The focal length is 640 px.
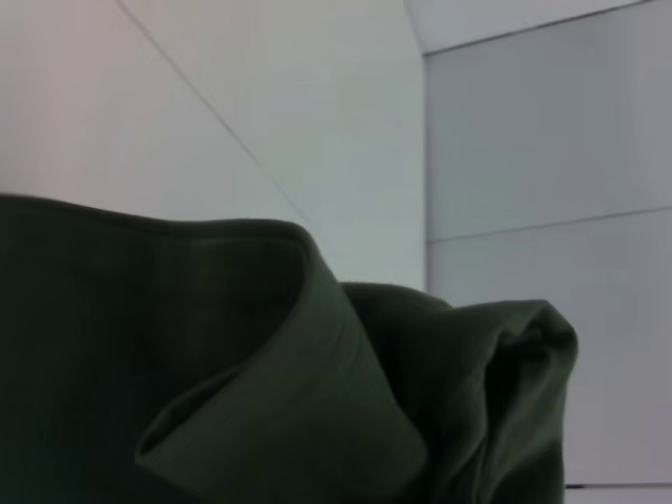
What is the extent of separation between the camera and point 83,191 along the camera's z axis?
1.044ft

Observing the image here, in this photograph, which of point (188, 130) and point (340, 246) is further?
point (340, 246)

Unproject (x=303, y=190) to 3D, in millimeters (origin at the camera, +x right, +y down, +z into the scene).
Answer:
(-24, -62, 601)

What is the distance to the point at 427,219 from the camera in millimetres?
1047

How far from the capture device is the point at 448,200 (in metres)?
1.048

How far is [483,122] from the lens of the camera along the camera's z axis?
107.9 cm

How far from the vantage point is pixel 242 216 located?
1.553 ft

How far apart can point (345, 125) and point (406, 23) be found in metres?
0.461

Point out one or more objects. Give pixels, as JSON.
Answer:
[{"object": "thick hem", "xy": [316, 358]}]

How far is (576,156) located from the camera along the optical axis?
99.3cm

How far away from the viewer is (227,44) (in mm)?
488

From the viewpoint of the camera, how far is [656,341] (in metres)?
0.852

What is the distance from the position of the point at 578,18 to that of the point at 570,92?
14.4cm

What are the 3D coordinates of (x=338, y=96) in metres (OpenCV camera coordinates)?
(0.011, -0.185, 0.738)

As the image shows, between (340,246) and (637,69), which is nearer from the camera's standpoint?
(340,246)

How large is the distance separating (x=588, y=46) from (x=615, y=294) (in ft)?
1.405

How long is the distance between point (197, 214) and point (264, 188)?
4.35 inches

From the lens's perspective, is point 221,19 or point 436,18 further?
point 436,18
